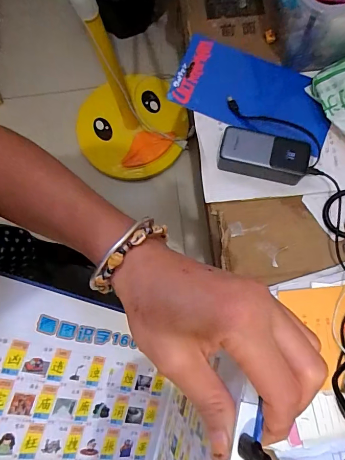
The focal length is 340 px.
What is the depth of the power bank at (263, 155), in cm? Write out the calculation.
Endpoints: (219, 147), (308, 166)
True size ≈ 13.8 cm
Apparent size = √((308 − 219)² + (166 − 147)²) = 91 px
Depth = focal length × true size ÷ apparent size = 340 × 13.8 ÷ 91 = 51.6 cm
